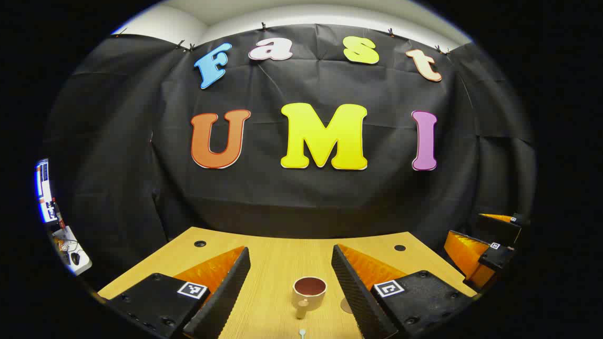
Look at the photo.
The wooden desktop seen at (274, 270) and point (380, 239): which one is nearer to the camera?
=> The wooden desktop seen at (274, 270).
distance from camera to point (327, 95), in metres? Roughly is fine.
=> 0.63 metres.
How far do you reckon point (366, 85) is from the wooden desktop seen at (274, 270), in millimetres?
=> 884 millimetres.
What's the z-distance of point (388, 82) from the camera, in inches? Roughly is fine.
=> 24 inches.
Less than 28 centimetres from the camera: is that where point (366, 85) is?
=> No.
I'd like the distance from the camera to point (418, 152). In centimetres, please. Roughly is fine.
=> 60 centimetres.
